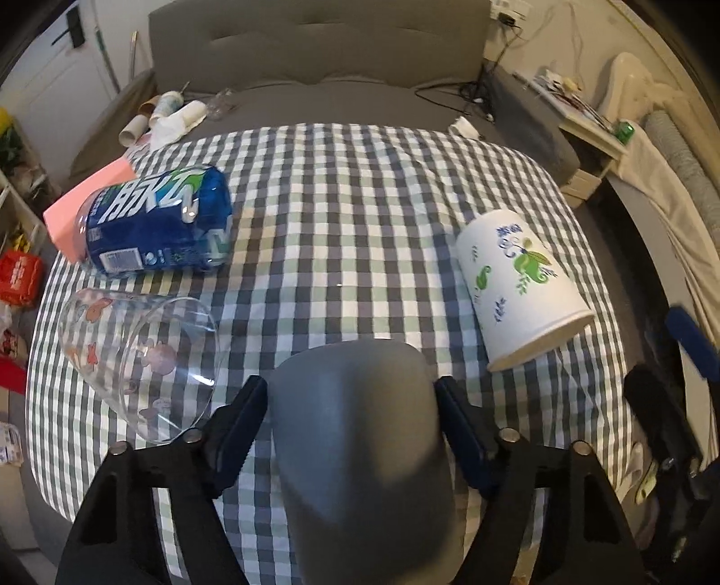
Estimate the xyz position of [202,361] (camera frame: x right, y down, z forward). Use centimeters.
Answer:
(-9.0, 3.2, 15.0)

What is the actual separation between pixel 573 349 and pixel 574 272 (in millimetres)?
79

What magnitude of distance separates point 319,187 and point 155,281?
0.15 metres

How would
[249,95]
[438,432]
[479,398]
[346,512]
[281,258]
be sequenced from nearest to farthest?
[346,512] < [438,432] < [479,398] < [281,258] < [249,95]

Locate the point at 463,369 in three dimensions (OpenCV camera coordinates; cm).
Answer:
(6.9, 3.7, 15.7)

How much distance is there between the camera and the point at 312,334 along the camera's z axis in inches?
6.33

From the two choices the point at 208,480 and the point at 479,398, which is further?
the point at 479,398

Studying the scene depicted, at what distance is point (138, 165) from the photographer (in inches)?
8.71

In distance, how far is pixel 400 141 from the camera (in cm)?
23.7

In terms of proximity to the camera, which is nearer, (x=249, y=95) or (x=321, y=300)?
(x=321, y=300)

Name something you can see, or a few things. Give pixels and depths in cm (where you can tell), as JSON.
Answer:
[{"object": "blue bottle", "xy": [158, 225], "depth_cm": 11.9}, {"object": "clear glass tumbler", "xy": [135, 356]}, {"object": "pink block", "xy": [66, 212]}, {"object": "white paper cup", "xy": [518, 279], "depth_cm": 12.0}, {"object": "grey cup", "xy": [360, 432], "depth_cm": 7.9}, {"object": "grey sofa", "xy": [315, 81], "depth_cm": 69.2}]

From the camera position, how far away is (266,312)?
0.539 ft

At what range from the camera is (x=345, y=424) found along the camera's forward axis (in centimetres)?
8.0

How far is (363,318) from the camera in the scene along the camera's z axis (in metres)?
0.17

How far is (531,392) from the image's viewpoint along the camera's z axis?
15.2 cm

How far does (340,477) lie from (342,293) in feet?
0.38

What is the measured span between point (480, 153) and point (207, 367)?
1.051 ft

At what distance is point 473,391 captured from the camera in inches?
5.99
